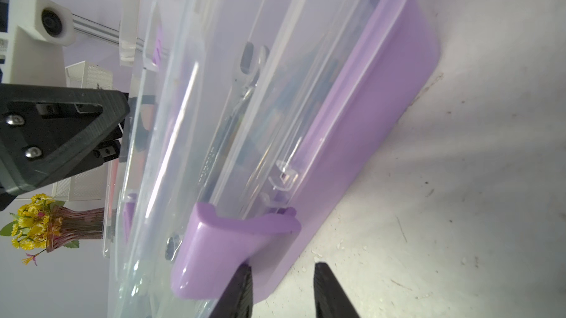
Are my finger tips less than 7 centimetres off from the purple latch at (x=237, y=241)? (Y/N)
Y.

